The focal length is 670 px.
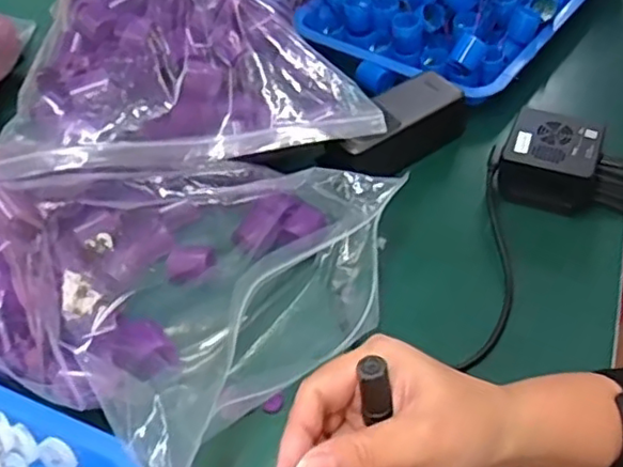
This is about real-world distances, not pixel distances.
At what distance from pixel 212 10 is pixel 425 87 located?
7.85 inches

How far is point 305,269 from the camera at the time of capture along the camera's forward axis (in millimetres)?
539

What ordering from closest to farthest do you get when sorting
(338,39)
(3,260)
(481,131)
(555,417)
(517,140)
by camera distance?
1. (555,417)
2. (3,260)
3. (517,140)
4. (481,131)
5. (338,39)

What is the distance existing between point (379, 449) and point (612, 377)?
15.2cm

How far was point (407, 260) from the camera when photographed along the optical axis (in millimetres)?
551

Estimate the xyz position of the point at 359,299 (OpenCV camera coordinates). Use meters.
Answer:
(0.037, 0.050, 0.511)

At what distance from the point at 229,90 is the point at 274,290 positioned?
171 mm

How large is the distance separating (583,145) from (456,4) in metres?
0.225

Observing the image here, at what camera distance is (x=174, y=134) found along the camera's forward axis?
1.820 ft

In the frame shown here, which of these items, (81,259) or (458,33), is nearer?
(81,259)

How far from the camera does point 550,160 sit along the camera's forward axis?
535 millimetres

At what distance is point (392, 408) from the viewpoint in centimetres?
31.5

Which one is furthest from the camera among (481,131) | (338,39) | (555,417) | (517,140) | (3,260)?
(338,39)

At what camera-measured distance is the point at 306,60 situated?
560 mm

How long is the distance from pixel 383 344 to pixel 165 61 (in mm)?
335

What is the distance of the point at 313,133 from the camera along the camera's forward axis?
1.807 ft

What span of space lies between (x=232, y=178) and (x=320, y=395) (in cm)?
26.6

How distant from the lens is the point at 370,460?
0.296 meters

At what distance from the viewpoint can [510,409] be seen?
1.062 ft

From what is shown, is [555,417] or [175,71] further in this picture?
[175,71]

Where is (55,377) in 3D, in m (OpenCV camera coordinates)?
(-0.156, 0.089, 0.445)

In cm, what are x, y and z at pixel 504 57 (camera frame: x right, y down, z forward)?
(20.3, -18.6, 67.9)
